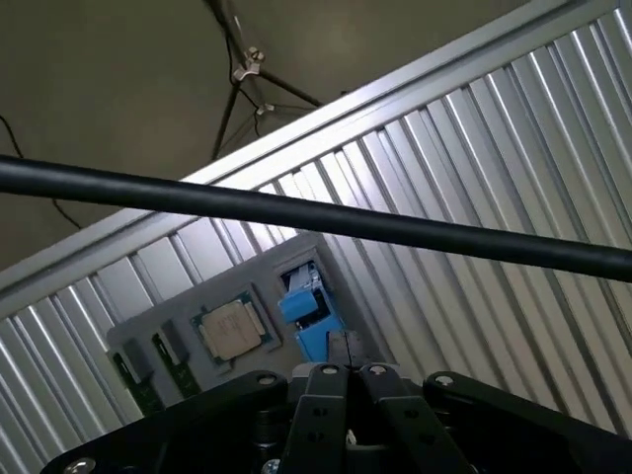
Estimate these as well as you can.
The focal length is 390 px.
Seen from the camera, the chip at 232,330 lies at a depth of 31.5 cm.
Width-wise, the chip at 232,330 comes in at 4.9 cm.
